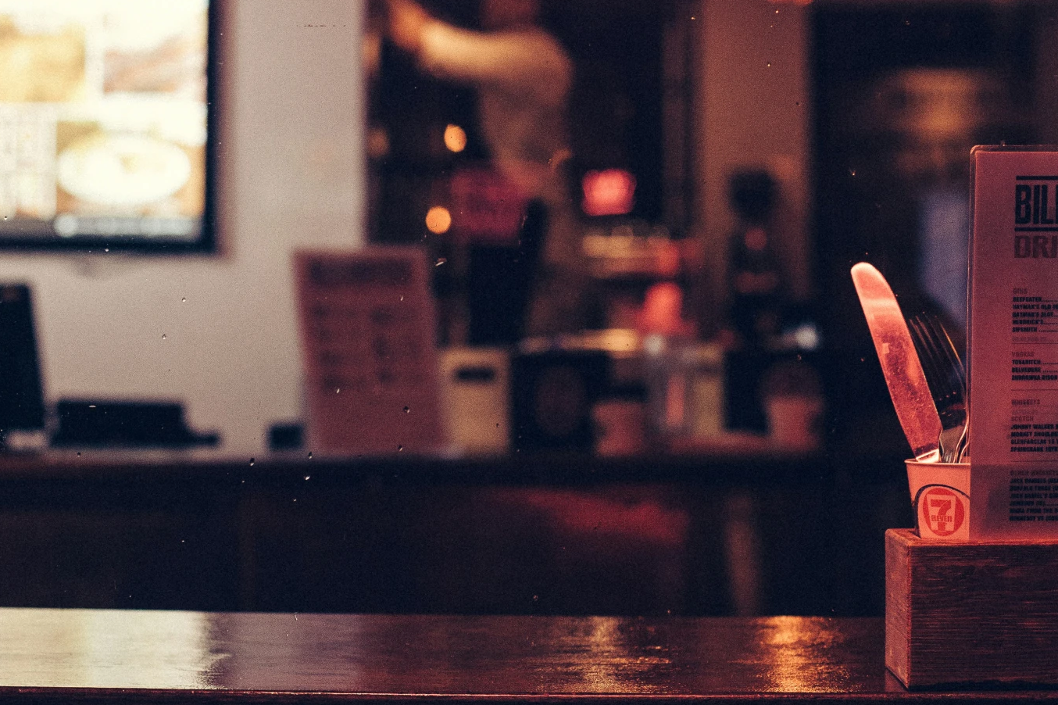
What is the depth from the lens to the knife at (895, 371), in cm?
157.2
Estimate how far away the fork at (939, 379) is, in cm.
159.1
